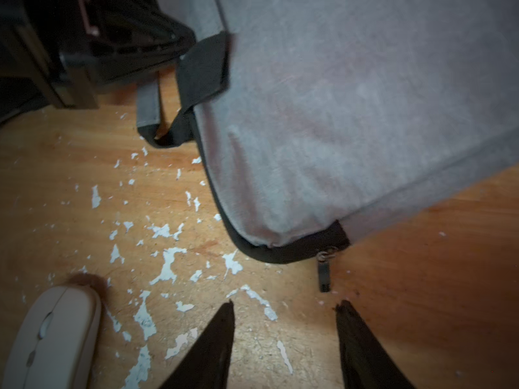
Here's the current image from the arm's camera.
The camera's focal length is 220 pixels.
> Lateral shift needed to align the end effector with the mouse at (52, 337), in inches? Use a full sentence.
The arm's lateral step to align the jaws with the mouse at (52, 337) is 6.6 in to the left.
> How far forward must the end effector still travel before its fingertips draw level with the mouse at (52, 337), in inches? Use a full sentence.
Along the gripper's pointing direction, the mouse at (52, 337) lies ahead of the fingertips by 1.2 in.
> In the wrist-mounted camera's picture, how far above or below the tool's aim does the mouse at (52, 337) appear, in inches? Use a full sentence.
In the end effector frame, the vertical misalignment between the approach axis and the mouse at (52, 337) is 2.6 in down.
